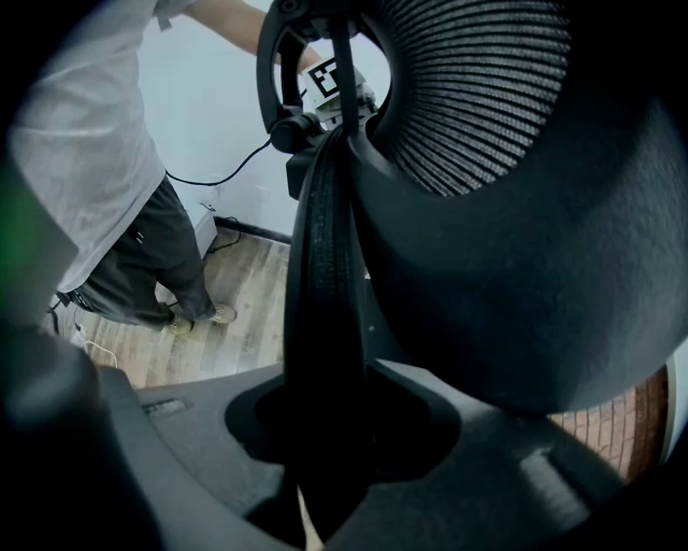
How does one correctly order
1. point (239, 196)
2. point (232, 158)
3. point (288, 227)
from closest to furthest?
1. point (232, 158)
2. point (239, 196)
3. point (288, 227)

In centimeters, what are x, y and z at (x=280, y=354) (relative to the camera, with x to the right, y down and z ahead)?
(-39.2, 47.7, 87.8)

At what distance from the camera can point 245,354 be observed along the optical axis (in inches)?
31.36

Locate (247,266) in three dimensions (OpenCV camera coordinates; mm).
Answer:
(-687, -60, 1042)

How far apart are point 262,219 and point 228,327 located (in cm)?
74.7

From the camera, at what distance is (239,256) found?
104.5 cm

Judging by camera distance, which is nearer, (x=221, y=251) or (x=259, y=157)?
(x=259, y=157)

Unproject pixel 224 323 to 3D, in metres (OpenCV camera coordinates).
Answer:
(-0.727, 0.290, 0.821)

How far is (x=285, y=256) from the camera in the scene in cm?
120.0

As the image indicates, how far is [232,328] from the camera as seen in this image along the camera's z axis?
0.83 m

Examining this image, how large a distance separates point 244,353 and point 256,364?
0.304 feet

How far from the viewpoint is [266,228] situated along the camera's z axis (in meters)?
1.11

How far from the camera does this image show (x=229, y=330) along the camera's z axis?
81.6cm

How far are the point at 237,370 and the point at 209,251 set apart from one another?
32.60 inches

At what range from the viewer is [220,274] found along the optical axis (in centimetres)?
93.3

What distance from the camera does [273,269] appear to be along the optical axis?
1.11m

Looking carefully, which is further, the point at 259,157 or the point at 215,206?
the point at 215,206

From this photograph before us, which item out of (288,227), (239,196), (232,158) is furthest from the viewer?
(288,227)

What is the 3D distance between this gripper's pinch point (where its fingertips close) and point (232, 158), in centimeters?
108.0

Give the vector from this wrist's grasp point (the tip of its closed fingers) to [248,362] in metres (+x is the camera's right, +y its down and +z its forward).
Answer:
(-0.546, 0.446, 0.678)

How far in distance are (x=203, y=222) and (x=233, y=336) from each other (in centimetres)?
72.5

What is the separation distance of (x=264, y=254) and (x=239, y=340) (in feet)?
2.06

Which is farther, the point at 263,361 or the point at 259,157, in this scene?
the point at 263,361

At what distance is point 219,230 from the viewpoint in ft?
3.43

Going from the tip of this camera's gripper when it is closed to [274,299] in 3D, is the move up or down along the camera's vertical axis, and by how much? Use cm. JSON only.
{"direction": "down", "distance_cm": 11.1}

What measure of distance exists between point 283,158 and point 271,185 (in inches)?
7.32
